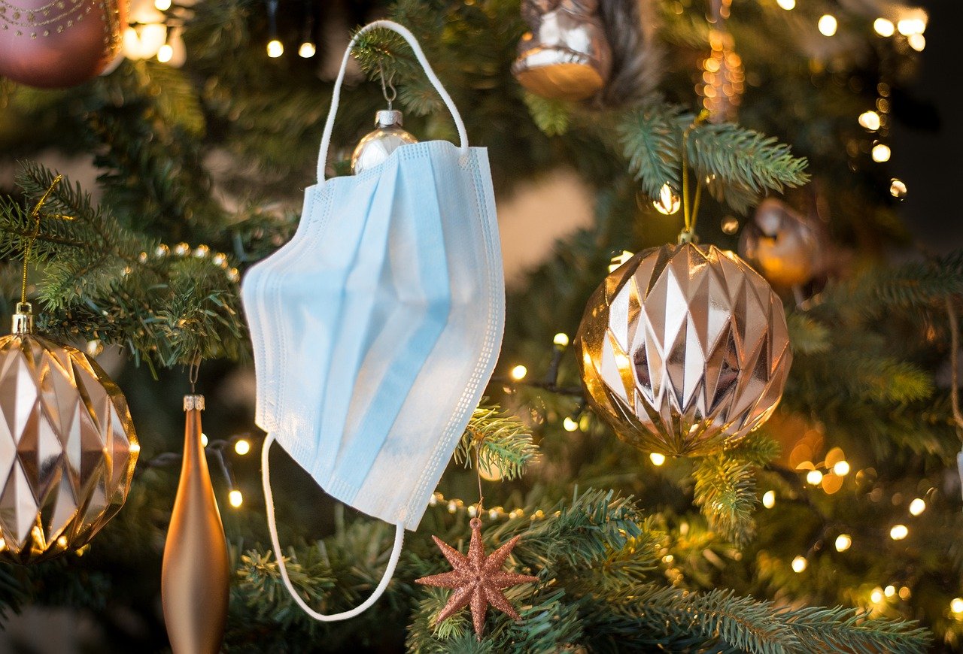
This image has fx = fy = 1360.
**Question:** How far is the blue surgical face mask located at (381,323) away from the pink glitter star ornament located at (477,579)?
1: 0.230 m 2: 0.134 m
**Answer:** 2

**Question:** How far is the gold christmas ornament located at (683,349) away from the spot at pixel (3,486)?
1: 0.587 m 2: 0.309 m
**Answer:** 2

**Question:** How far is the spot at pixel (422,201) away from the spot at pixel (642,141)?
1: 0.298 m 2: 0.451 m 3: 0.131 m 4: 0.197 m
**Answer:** 3

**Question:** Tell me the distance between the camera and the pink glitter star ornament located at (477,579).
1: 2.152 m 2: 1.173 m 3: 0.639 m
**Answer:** 3

